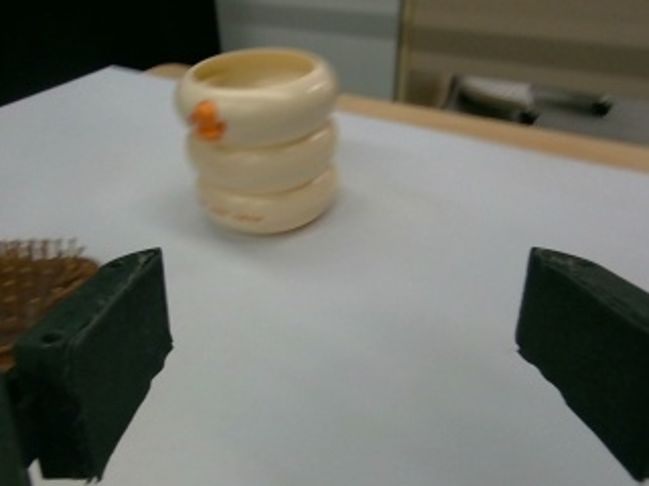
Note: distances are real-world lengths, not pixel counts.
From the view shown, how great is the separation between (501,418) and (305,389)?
3.43 inches

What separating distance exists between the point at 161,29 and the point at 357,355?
1568 mm

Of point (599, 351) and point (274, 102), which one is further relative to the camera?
point (274, 102)

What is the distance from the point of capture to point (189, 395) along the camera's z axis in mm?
204

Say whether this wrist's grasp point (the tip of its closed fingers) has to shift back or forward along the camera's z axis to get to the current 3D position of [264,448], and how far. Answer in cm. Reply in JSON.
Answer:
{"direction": "forward", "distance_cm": 7.2}

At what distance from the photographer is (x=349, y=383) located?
208mm

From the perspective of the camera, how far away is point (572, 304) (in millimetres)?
83

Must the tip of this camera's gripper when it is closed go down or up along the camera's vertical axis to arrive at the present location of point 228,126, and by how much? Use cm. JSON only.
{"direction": "up", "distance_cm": 7.1}

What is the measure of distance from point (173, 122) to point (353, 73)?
1.185 m

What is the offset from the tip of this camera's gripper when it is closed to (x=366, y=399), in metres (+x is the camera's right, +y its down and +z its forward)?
(0.015, 0.065, 0.089)

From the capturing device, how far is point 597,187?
336 mm

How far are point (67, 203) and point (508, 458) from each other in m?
0.340

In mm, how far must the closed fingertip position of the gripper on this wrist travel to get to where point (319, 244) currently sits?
179

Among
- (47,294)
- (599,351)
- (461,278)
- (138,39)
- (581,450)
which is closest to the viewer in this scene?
(599,351)

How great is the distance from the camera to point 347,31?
1.446 meters

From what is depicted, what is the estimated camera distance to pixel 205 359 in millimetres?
220

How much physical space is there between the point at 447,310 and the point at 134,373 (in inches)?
7.53

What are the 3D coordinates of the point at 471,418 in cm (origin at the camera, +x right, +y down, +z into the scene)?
(6.4, 7.6, 19.4)

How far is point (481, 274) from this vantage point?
26.5 cm

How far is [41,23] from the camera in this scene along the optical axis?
1243 millimetres

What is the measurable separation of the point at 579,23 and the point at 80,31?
144.1cm

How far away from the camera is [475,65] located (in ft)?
4.469

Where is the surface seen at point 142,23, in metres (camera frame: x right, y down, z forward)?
(-0.609, -0.738, 1.441)

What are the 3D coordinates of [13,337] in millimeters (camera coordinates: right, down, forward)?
(-152, 46, 207)

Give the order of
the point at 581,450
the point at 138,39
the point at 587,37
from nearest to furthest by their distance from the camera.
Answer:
the point at 581,450, the point at 587,37, the point at 138,39

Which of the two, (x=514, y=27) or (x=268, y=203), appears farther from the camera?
(x=514, y=27)

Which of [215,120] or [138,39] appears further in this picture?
[138,39]
